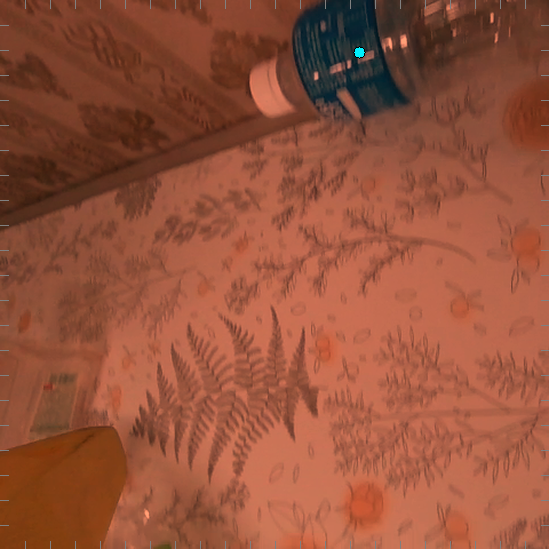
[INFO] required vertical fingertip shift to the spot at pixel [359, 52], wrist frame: up 7.8 centimetres
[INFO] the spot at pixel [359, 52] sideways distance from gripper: right 1.0 centimetres
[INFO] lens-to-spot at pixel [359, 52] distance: 20.9 centimetres
